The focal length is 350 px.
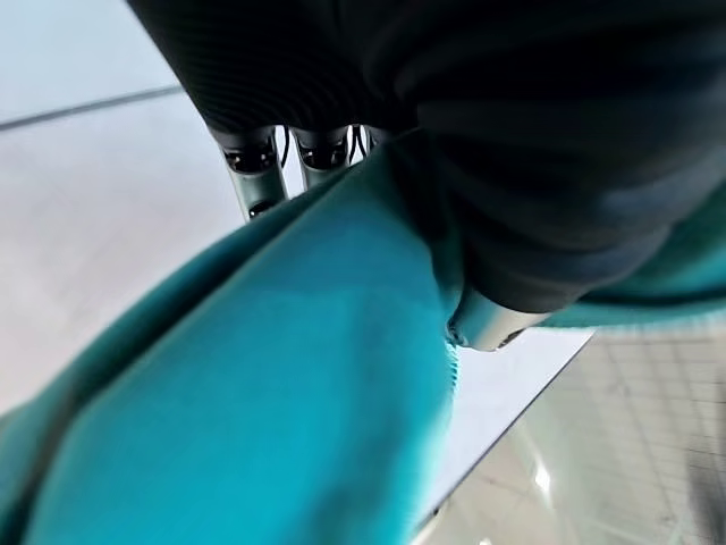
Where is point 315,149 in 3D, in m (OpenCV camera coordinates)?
(-0.018, -0.048, 0.118)

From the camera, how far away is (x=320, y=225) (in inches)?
2.82

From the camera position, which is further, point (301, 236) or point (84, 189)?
point (84, 189)

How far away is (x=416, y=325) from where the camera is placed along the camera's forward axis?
72 millimetres

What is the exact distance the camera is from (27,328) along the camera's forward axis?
1.061 feet

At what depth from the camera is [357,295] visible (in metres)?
0.070

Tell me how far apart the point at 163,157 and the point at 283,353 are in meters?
0.423

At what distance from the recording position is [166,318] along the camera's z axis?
6.8 cm

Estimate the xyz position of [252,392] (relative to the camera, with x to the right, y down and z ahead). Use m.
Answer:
(-0.020, 0.017, 0.060)

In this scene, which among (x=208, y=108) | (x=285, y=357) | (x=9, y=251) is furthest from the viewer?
(x=9, y=251)

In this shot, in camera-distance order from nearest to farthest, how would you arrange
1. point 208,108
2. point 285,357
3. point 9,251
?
point 285,357, point 208,108, point 9,251

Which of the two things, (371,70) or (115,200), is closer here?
(371,70)

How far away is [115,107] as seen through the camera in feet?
1.217

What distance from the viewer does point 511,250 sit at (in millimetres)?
70

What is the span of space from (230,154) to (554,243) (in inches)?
4.01

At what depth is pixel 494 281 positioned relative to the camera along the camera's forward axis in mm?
79

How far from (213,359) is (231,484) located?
20 millimetres

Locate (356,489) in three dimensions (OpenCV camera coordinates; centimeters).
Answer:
(-0.2, 3.4, 6.2)

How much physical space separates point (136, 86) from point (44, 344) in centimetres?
28.0

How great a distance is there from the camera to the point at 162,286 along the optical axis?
78 mm

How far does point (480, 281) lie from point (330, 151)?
0.071 metres

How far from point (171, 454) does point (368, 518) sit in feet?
0.110
